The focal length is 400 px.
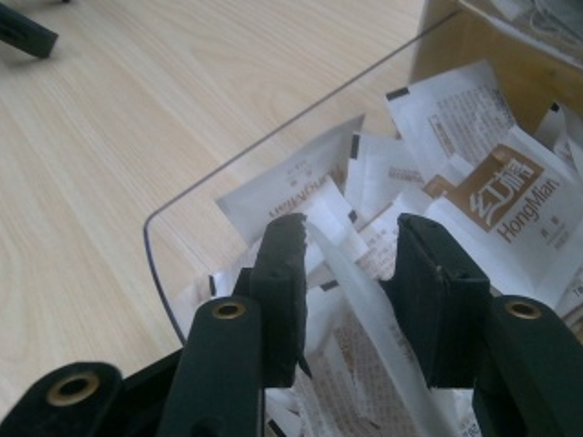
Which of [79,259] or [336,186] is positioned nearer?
[336,186]

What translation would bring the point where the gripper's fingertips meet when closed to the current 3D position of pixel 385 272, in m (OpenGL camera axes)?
(0.017, -0.010, -0.023)

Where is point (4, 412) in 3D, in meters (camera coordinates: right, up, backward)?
(-0.113, -0.077, -0.161)

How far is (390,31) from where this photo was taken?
314 millimetres

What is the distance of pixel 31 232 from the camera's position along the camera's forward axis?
21.2 centimetres

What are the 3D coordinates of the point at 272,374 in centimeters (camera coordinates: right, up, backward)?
(-0.4, -3.0, -7.5)

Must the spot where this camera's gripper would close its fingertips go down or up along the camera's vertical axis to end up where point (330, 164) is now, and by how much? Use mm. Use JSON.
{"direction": "up", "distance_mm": 31}

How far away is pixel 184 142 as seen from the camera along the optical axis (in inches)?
9.73

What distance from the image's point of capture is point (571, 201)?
0.456ft

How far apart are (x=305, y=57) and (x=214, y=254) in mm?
178

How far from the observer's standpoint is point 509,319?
65mm

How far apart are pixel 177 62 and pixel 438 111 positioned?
0.213m

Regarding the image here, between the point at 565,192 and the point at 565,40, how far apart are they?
2.28 inches

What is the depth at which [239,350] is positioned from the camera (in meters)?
0.061

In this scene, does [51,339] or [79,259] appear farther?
[79,259]

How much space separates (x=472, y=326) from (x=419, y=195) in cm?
7.6

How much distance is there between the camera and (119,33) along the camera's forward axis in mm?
327

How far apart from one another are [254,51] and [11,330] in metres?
0.236

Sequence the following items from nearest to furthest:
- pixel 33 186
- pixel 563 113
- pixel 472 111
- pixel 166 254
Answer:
pixel 563 113
pixel 472 111
pixel 166 254
pixel 33 186

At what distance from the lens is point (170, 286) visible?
187mm

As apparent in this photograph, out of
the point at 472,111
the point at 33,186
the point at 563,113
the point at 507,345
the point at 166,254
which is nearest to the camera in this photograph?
the point at 507,345

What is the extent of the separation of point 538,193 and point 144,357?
0.555 ft

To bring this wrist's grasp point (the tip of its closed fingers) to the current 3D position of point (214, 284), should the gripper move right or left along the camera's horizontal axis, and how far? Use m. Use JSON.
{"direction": "left", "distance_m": 0.049}

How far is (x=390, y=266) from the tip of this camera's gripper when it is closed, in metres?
0.033

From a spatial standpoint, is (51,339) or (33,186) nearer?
(51,339)

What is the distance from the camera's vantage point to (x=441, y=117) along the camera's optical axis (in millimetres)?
159

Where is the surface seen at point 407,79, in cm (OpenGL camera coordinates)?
(5.2, 6.2, -17.3)
